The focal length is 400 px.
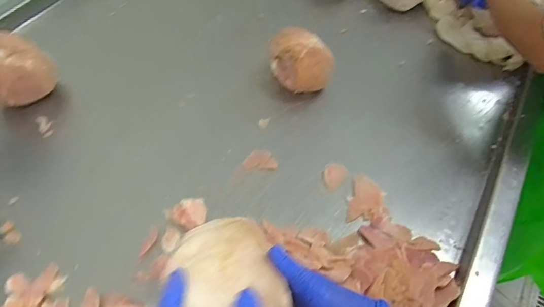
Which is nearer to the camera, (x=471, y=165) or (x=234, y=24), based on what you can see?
(x=471, y=165)

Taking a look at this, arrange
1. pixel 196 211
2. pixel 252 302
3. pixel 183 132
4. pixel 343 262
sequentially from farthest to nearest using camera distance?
pixel 183 132
pixel 196 211
pixel 343 262
pixel 252 302

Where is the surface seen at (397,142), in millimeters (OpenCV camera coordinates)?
(227, -20, 718)

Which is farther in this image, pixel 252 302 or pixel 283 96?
pixel 283 96

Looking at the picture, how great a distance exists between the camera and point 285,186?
2.208 ft

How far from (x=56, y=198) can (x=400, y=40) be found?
77.4 cm

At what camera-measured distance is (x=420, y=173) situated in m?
0.68

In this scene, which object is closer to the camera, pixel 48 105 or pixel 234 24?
pixel 48 105

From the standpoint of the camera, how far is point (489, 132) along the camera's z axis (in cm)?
71.9

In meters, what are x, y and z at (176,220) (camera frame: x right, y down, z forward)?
(-0.147, 0.103, 0.613)

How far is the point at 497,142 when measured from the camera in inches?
27.64

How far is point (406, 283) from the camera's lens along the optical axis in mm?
525

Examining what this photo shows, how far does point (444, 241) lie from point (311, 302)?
1.107 feet

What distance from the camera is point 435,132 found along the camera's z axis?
734 mm

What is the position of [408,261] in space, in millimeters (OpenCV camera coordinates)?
(193, 153, 564)

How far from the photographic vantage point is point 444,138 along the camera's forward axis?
2.390 ft

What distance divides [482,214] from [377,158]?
185mm

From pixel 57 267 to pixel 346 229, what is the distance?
0.43 metres

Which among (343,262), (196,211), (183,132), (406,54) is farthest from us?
(406,54)

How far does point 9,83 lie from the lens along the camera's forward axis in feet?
2.26

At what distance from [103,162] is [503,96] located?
786 millimetres

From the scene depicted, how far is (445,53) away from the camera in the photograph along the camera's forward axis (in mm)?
873

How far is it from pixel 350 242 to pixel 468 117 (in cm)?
35.4
